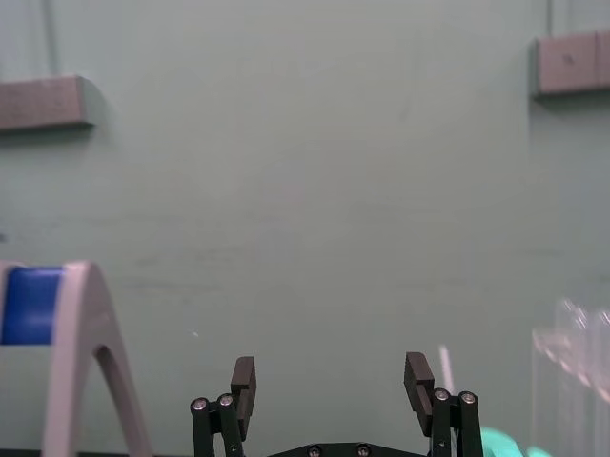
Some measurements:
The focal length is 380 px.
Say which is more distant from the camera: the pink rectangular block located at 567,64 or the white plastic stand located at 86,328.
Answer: The pink rectangular block.
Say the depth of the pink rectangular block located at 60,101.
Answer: I'd say 0.700 metres.
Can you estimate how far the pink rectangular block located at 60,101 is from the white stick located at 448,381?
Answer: It's about 0.908 metres.
